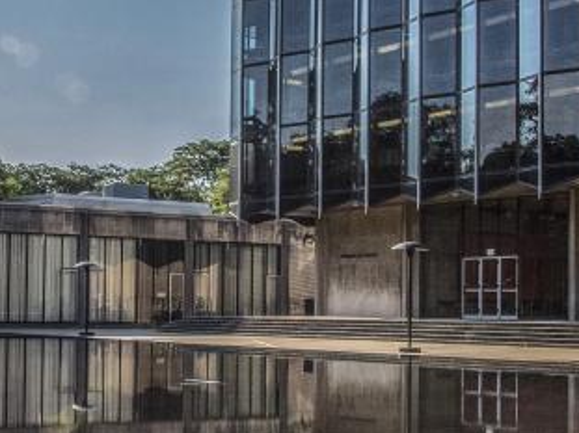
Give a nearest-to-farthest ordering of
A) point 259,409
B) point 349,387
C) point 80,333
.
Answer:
point 259,409, point 349,387, point 80,333

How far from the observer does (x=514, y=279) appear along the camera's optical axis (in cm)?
4163

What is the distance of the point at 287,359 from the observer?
27.0 m

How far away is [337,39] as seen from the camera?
43.1 metres

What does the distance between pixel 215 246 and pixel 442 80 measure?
22.2 metres

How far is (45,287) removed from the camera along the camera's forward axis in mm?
56379

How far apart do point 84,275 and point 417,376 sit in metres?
24.0

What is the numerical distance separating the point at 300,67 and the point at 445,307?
346 inches

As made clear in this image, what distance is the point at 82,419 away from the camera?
509 inches

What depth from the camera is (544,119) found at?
3680 cm

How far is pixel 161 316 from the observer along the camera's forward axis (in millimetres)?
57316

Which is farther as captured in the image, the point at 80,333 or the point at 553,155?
the point at 80,333

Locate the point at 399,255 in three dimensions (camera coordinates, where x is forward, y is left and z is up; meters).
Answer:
(43.69, -3.43, -1.22)

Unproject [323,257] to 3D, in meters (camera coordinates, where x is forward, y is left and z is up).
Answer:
(47.30, -1.14, -1.38)

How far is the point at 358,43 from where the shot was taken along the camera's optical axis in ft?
139

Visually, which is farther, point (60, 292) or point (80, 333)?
point (60, 292)

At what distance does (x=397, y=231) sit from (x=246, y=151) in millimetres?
5824

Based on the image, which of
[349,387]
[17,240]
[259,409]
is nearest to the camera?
[259,409]

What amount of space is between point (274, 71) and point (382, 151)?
5906mm

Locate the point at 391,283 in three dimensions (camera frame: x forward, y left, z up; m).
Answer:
(44.15, -3.23, -2.11)

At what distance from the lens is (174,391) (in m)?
17.3

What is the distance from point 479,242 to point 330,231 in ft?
20.4

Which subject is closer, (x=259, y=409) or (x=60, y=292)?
(x=259, y=409)
